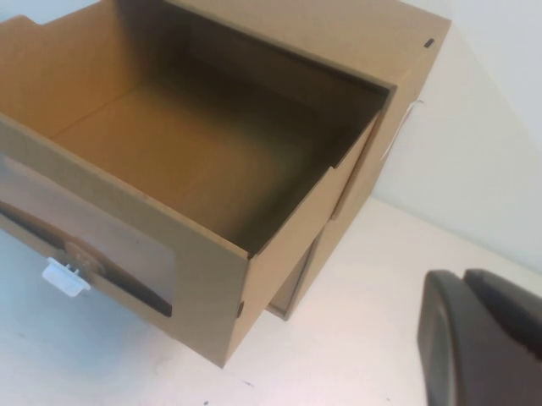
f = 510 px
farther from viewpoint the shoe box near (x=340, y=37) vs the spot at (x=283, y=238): The shoe box near (x=340, y=37).
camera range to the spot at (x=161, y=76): 58.5 centimeters.
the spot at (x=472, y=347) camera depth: 8.0 centimeters.
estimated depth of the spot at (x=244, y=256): 28.4 centimeters.
